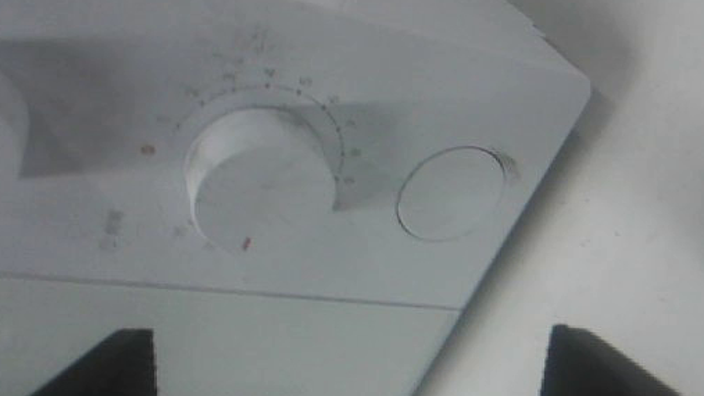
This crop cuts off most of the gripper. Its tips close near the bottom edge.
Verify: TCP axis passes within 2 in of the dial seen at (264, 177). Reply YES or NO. YES
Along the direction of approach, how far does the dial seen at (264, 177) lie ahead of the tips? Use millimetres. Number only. 57
